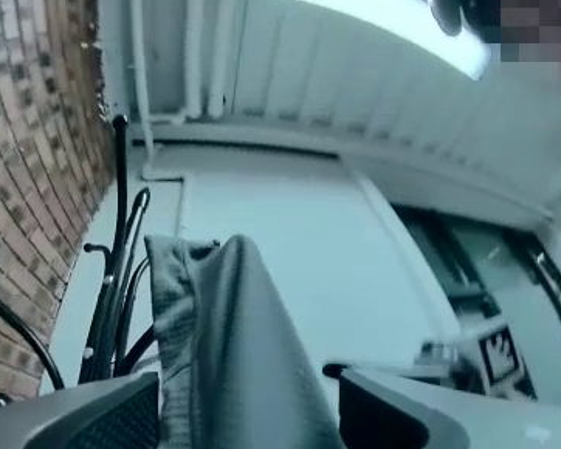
Input: Does the point at x=450, y=271 lie farther from the camera than the point at x=129, y=135? Answer yes or no.
Output: yes
Input: Tell me the distance from the camera to the point at x=408, y=95. I need it in feet.
Output: about 5.1 feet
Input: What's the depth to the point at x=355, y=174 (feet)?
Output: about 4.8 feet
Input: Given the point at x=470, y=239 and the point at x=64, y=353, return the one closer to the camera.
Output: the point at x=64, y=353
Input: Using depth, how far is the point at x=450, y=271 from the point at x=64, y=353 (feet)?
Output: about 7.9 feet
